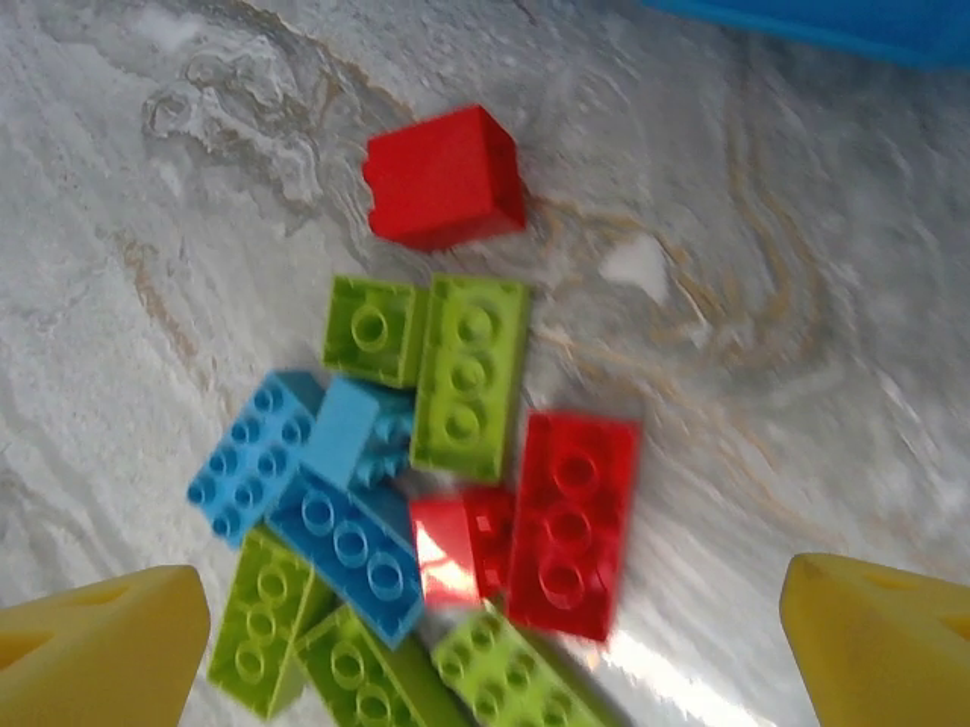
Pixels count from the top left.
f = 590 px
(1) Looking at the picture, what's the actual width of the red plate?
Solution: Maybe 1.3 inches.
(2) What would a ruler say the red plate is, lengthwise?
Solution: 2.6 inches.
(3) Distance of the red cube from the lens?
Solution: Approximately 6.8 inches.
